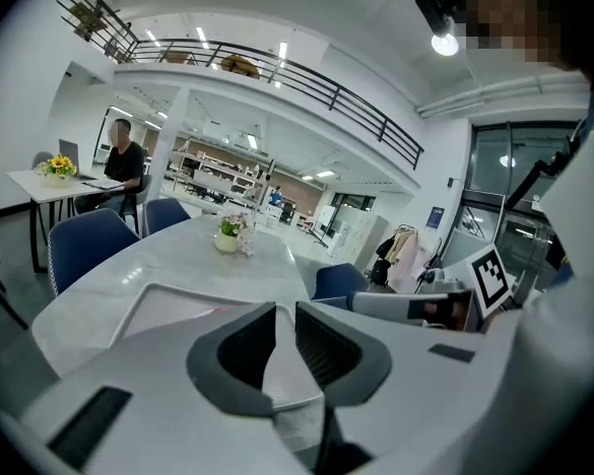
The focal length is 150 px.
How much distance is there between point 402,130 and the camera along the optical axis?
9.314 ft

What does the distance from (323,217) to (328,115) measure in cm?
369.6

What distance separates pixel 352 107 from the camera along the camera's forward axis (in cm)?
251.3

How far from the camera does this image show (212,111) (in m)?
2.905

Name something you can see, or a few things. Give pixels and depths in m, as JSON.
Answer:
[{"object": "tray", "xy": [160, 299], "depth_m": 0.264}]

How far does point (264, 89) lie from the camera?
186.2cm

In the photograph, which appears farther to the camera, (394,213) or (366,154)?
(394,213)

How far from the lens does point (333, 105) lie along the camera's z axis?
7.909 ft

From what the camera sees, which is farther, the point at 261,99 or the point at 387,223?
the point at 387,223

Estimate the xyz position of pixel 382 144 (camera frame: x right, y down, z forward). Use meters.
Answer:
(1.787, -1.893, 2.662)

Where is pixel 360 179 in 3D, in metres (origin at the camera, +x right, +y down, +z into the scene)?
(1.980, -1.775, 4.370)

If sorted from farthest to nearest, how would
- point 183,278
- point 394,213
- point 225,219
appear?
point 394,213, point 225,219, point 183,278

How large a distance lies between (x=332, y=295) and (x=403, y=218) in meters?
3.660

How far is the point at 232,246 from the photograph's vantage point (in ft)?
2.094

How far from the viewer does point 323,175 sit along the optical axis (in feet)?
16.116

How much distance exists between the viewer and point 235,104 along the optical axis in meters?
2.190

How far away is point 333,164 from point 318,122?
2011 millimetres

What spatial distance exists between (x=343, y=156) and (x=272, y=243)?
131.55 inches
